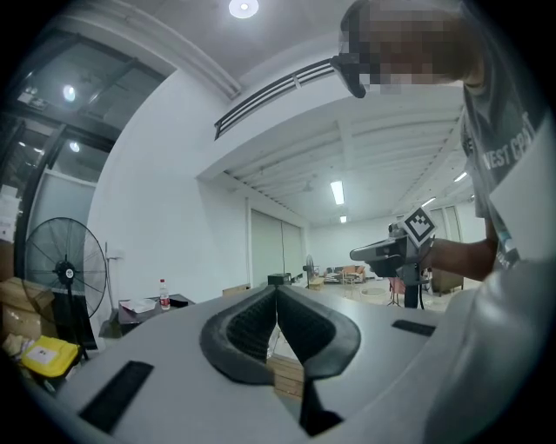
Q1. Does point [340, 187] or point [200, 171] sit farther from the camera?
A1. point [340, 187]

Q2. What is the depth value of point [318, 236] (feet)?
A2. 19.8 ft

Q3. which is deeper point [224, 260] or point [163, 227]
A3. point [224, 260]

Q4. How long would a straight line from point [231, 261] to point [224, 260] be (feet)?
A4. 0.5 ft

